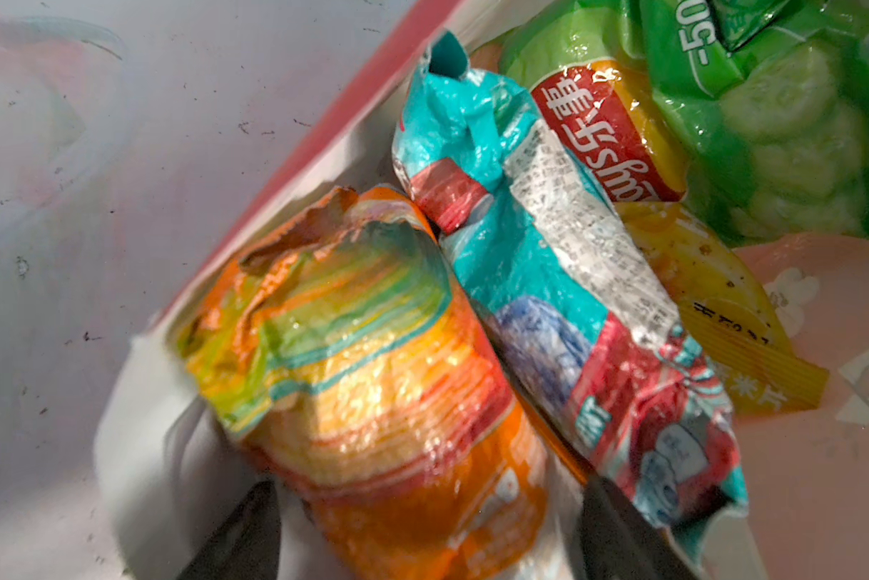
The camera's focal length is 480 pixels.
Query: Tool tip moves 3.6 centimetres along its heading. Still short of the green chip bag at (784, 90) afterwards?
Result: yes
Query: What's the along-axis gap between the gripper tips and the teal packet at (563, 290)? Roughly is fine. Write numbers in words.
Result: two centimetres
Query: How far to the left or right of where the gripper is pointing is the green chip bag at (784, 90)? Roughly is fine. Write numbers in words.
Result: right by eleven centimetres
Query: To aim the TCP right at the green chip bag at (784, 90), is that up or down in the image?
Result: up
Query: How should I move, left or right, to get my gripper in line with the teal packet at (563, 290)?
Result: right
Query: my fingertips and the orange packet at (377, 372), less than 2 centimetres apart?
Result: no
